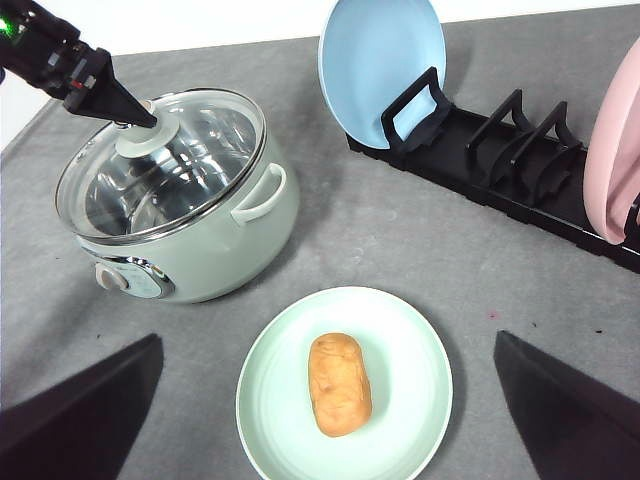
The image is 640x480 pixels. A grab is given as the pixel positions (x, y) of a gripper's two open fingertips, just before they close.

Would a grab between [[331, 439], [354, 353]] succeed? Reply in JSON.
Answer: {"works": false, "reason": "finger_hits_object"}

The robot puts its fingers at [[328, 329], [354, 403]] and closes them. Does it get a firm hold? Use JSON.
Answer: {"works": false, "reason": "finger_hits_object"}

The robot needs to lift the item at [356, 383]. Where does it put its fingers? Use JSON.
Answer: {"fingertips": [[303, 394], [380, 376]]}

